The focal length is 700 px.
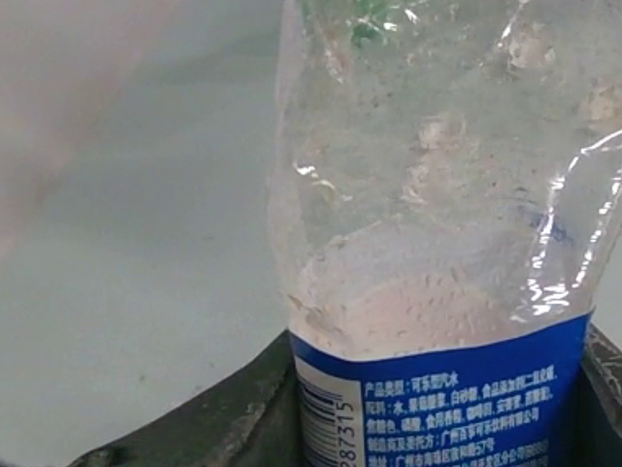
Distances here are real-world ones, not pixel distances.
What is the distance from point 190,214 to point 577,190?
474mm

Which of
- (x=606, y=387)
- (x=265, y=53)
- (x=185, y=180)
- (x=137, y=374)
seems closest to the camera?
(x=606, y=387)

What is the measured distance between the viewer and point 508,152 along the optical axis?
0.09 meters

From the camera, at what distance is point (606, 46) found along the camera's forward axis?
0.314 ft

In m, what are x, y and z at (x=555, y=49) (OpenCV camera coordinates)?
(0.034, -0.025, 0.092)

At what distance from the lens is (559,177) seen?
9.4cm

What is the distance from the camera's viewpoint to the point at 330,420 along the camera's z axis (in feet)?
0.32

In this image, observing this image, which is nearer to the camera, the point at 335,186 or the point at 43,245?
the point at 335,186

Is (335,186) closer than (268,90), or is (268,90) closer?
(335,186)

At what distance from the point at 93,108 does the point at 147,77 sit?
0.06 metres

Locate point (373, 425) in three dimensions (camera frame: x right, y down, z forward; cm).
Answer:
(0.9, 2.6, 9.6)

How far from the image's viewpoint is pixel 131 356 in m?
0.50

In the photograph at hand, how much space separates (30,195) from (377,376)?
2.180 ft

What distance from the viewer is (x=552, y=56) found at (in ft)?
0.30

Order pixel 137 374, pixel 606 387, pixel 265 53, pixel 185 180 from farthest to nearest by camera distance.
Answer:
pixel 265 53, pixel 185 180, pixel 137 374, pixel 606 387

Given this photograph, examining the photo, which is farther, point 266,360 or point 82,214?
point 82,214

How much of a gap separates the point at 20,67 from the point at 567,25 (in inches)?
26.49

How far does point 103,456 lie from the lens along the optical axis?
78 millimetres

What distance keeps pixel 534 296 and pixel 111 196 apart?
0.57m

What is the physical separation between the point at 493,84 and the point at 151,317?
0.44 m

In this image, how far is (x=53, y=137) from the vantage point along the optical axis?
0.72 meters

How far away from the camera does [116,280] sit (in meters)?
0.56

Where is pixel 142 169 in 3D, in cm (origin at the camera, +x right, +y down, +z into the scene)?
(-13.6, -5.4, 63.1)
